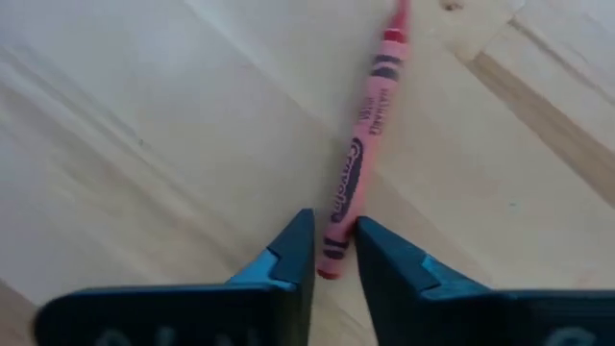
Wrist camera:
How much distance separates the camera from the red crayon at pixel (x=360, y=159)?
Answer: 3.8 inches
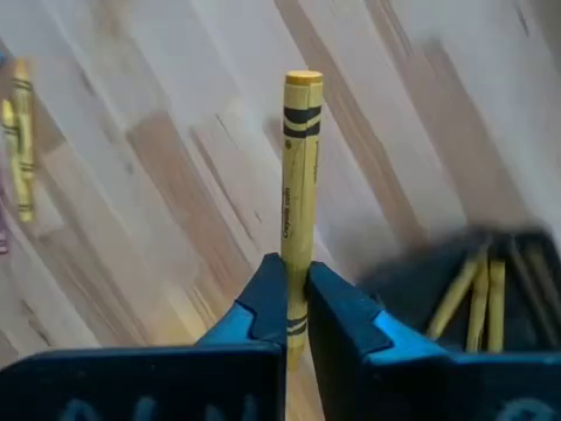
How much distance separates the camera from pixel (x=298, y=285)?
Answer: 3.8 inches
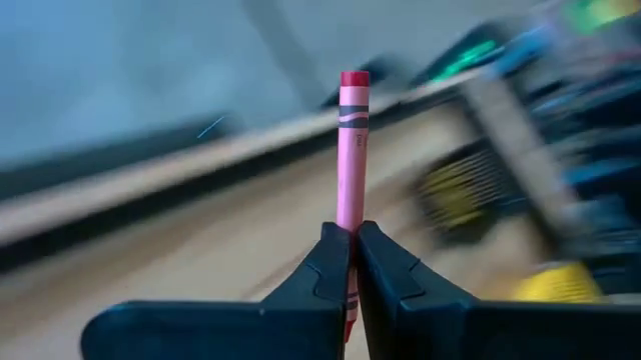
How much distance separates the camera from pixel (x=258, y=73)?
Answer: 53.5 inches
